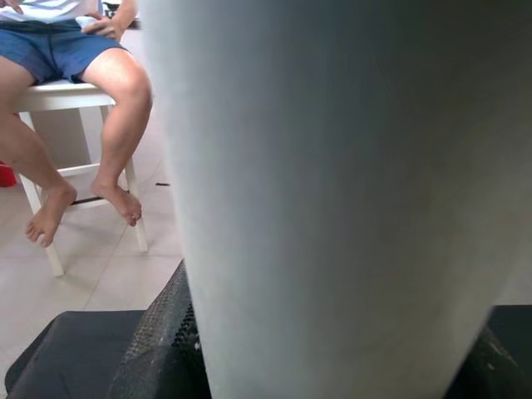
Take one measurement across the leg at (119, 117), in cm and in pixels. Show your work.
True size ≈ 54.8 cm
Opposite edges: (112, 48), (130, 224)
Apparent size = √((130 - 112)² + (224 - 48)²) = 177 px
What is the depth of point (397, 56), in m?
0.042
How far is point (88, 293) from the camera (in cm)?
107.7
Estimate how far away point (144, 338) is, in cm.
6.3
